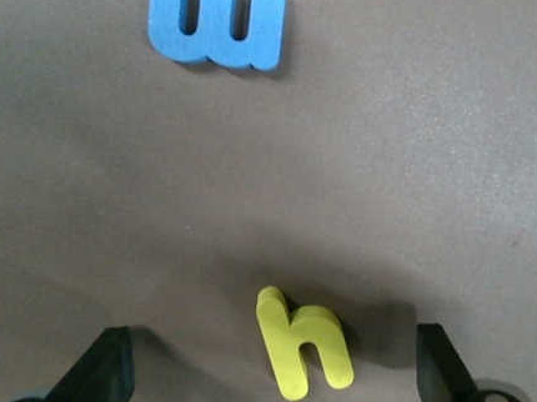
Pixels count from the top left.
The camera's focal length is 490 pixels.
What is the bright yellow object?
A toy letter h
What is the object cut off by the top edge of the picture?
It is a blue toy letter that is only partly in view.
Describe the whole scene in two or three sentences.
Two brightly coloured toy letters, one blue and one yellow, lie on a plain greyish-brown surface. The blue one is cut off by the top edge, and the yellow one is near the bottom. Dark gripper fingers show at the bottom on either side of the yellow letter.
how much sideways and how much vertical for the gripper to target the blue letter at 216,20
1.4 centimetres left and 10.0 centimetres up.
